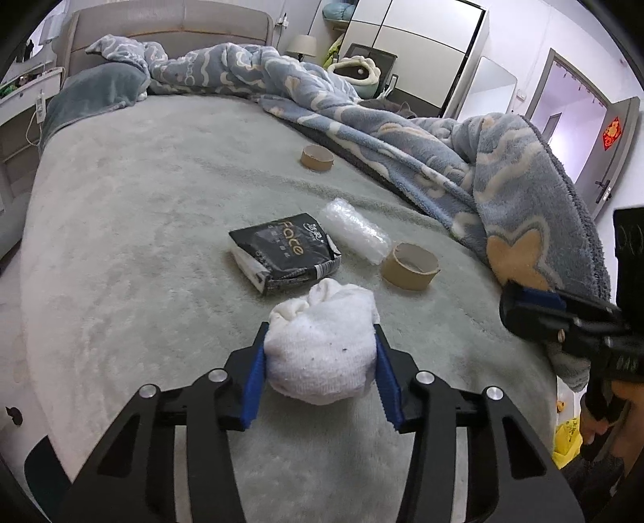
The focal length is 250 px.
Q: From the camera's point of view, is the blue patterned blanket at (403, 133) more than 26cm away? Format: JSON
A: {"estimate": true}
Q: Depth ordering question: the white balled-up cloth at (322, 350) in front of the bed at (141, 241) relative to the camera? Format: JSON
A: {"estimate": true}
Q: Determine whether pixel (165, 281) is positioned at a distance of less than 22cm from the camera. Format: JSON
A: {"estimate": true}
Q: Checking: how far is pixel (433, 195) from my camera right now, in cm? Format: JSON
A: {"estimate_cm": 32}
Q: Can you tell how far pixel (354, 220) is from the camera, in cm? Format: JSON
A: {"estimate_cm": 20}
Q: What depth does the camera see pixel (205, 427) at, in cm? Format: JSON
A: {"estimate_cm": 5}
